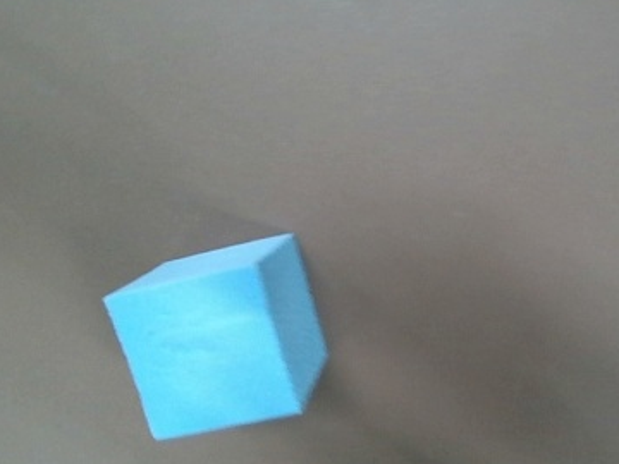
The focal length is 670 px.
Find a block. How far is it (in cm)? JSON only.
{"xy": [219, 337], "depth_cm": 24.4}
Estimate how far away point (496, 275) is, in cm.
29.4
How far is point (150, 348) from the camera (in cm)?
24.7
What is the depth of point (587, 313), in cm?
29.7
